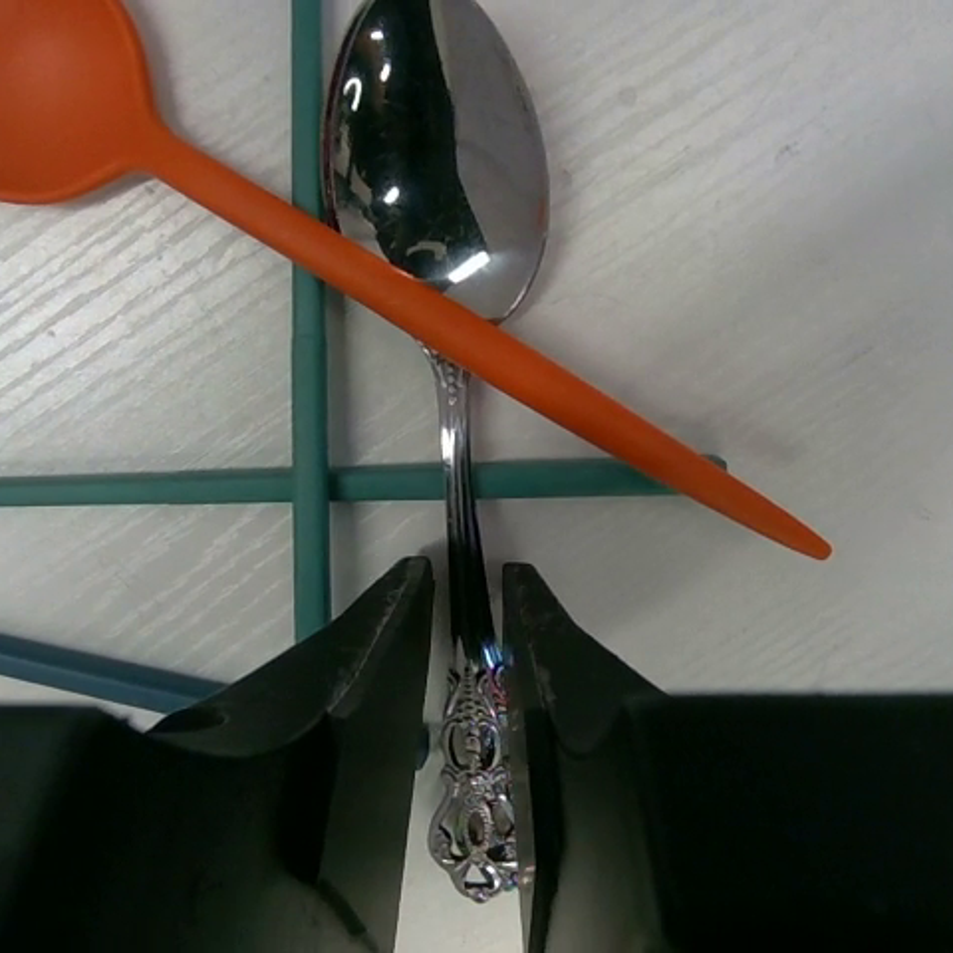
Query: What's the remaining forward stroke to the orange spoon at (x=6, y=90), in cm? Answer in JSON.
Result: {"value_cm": 4.1}
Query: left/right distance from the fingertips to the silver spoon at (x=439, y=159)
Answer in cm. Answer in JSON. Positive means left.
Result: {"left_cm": 0.3}
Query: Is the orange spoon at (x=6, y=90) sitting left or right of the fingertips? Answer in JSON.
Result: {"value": "left"}
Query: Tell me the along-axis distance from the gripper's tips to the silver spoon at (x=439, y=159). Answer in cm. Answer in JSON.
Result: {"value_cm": 3.5}
